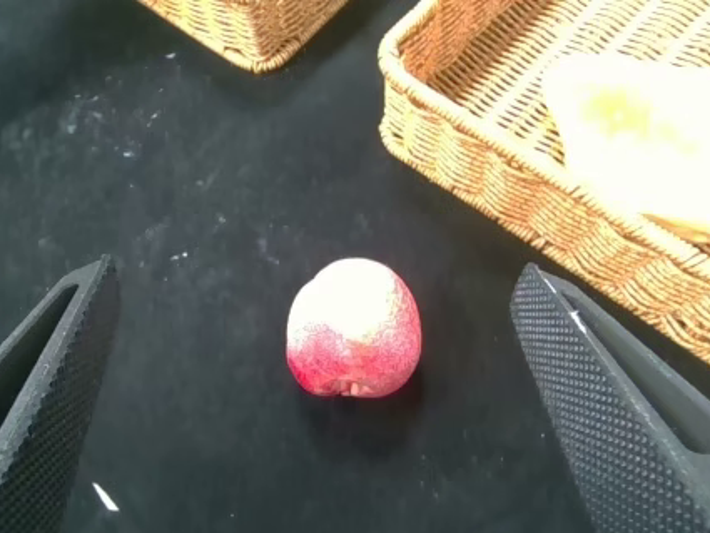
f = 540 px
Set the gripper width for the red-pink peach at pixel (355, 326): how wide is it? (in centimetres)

6.6

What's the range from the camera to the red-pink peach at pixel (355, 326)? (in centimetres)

25.0

